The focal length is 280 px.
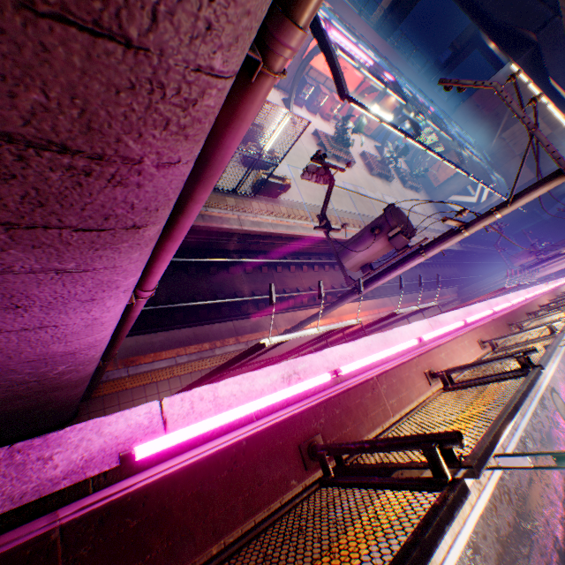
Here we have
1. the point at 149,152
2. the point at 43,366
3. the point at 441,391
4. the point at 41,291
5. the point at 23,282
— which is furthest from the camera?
the point at 441,391

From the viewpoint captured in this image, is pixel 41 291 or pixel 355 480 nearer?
pixel 41 291

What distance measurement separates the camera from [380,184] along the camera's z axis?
28203 millimetres

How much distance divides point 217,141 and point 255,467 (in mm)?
2271

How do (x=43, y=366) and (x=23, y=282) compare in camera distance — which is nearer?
(x=23, y=282)

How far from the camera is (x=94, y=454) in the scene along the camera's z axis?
223 centimetres

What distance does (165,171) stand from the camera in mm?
1157

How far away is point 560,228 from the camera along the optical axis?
63531mm

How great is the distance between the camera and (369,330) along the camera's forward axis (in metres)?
9.92

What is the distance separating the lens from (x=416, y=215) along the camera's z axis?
30.1 metres

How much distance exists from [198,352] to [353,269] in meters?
5.96

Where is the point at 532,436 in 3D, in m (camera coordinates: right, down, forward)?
(7.11, 4.38, 8.02)

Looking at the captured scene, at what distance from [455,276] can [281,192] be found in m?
25.8

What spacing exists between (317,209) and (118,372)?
14757 mm

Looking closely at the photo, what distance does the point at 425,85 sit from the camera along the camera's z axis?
95.0 ft

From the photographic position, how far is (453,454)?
1683mm

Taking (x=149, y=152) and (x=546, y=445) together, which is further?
(x=546, y=445)

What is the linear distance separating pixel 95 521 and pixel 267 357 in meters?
5.39

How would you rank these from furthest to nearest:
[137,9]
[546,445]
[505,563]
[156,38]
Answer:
1. [546,445]
2. [505,563]
3. [156,38]
4. [137,9]

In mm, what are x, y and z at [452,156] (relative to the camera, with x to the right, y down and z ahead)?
(20397, -15099, 33906)

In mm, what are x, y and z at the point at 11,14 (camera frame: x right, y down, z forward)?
(-576, -570, 601)

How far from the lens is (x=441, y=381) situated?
12.8ft

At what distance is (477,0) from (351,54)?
1563 centimetres
